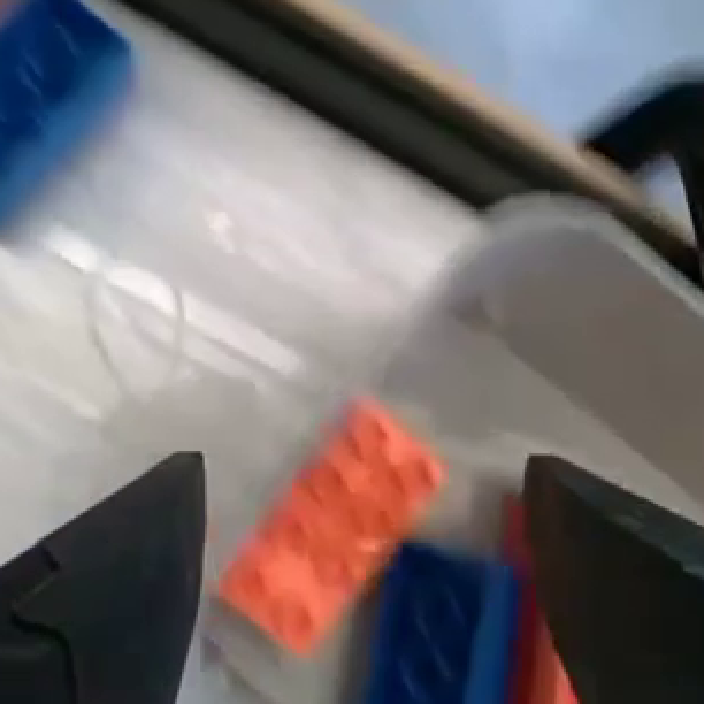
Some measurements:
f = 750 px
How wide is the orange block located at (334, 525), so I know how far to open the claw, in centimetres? roughly 3.1 centimetres
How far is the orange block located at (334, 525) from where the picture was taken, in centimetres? roughly 18.9 centimetres
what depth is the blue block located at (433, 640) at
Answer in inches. roughly 7.5 inches
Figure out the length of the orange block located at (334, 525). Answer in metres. roughly 0.062 metres
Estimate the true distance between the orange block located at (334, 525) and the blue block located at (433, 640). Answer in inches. roughly 1.5 inches
